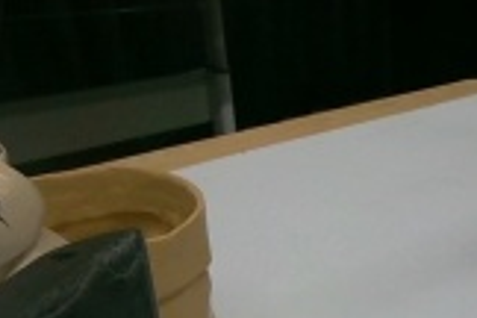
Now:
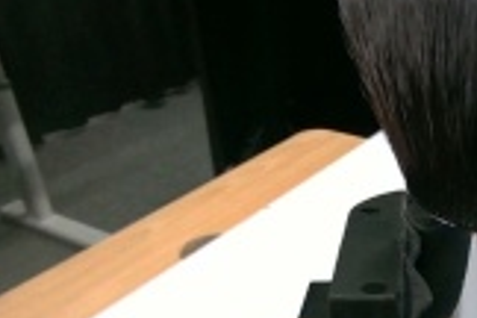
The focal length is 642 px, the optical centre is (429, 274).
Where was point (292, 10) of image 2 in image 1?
[475, 10]
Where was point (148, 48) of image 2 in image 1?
[343, 60]
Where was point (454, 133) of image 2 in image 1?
moved
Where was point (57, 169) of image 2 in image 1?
hidden
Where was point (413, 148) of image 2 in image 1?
moved
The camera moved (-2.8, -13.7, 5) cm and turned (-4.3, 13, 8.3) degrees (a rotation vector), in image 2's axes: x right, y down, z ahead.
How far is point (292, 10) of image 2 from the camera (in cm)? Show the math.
Same point in image 1: (475, 10)
Lens distortion: small
Corrected for the turn = (475, 10) rotated by (4.3, -13, -8.3) degrees = (283, -47)
Disparity in y = -47 - 10 = -57 px
Pixels from centre = -47 - 274 = -321 px
Depth = (focal length * move down - pixels from centre * move ahead) / disparity = (642 * (-13.7) - (-321) * 5) / (-57) = (-8795.4 - (-1605)) / (-57) = -7190.4 / (-57) = 126.1 cm
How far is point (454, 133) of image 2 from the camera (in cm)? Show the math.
Same point in image 1: it moved, so can't triangulate
Depth by eye ≈ 8.1 cm
